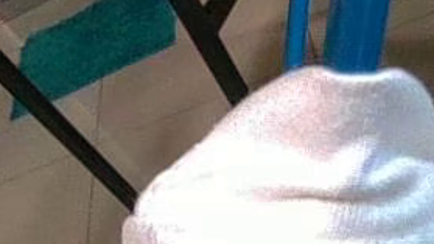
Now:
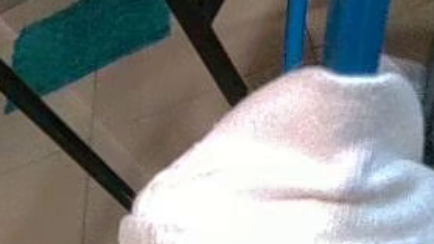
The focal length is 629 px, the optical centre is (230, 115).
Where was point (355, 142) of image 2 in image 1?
moved
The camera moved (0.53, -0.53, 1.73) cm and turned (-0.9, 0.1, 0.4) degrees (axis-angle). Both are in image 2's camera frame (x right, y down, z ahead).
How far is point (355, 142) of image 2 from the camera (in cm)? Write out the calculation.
Same point in image 1: it moved, so can't triangulate
Depth by eye ≈ 6.1 cm
